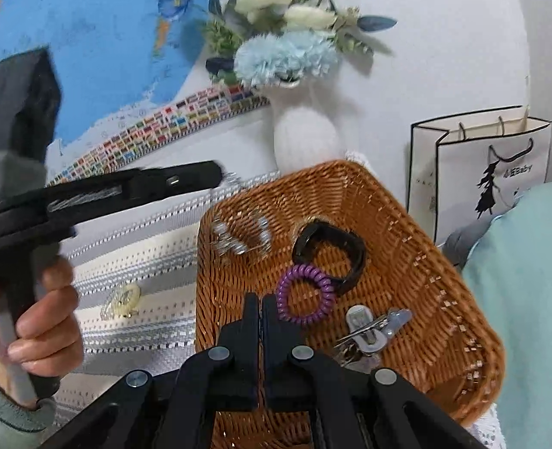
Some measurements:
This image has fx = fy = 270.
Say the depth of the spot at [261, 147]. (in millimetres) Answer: Roughly 419 millimetres from the viewpoint.
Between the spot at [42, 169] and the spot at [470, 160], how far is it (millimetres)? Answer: The distance is about 498 millimetres.
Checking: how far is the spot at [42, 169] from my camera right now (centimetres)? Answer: About 11.2 centimetres.
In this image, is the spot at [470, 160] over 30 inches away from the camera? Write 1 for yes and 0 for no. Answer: 0
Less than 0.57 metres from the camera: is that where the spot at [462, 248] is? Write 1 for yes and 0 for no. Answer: 1
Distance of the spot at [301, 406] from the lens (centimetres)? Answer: Looks like 6.4 centimetres.
